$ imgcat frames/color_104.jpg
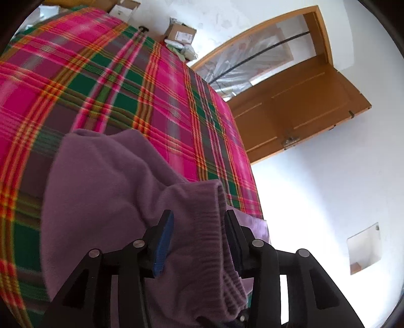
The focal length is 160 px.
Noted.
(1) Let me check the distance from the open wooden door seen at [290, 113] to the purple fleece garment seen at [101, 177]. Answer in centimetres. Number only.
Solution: 166.8
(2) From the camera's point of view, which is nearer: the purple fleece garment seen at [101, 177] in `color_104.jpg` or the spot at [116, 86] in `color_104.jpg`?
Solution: purple fleece garment seen at [101, 177] in `color_104.jpg`
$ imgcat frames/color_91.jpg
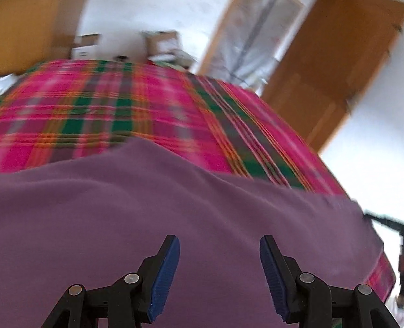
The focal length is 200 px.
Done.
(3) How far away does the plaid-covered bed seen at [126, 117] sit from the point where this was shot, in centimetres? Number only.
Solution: 29.9
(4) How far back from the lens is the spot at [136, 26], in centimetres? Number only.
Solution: 109.4
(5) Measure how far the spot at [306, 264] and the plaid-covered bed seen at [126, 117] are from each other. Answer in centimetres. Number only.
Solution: 32.4
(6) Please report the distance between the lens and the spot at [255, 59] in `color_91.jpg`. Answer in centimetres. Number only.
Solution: 180.0
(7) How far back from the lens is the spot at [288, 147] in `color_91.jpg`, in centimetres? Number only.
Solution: 43.7
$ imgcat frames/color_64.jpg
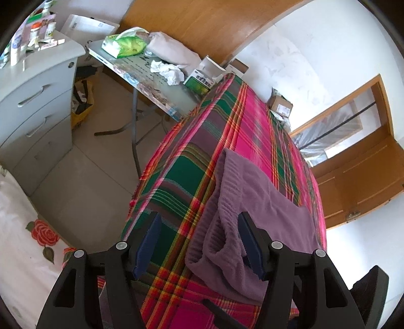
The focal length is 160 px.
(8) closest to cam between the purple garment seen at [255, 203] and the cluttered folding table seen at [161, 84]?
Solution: purple garment
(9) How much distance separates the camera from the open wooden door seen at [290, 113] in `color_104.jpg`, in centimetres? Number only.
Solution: 130.7
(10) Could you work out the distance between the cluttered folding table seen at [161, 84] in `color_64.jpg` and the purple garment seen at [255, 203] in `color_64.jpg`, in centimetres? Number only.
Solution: 42.9
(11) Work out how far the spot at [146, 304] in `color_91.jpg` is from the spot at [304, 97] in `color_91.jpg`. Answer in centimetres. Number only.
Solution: 177.5
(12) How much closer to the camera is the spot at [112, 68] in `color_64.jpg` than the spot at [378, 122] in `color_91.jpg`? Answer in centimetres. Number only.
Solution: 71.5
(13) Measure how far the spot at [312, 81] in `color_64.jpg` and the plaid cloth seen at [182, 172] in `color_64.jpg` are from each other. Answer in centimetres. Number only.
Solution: 159.9
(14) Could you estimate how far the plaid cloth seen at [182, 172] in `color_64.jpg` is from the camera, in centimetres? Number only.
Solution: 16.3
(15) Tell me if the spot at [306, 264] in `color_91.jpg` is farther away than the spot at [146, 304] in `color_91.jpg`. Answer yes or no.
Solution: Yes.
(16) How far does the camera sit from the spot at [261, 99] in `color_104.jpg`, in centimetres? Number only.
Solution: 161.0
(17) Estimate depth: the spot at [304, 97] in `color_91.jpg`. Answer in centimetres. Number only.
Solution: 147.6
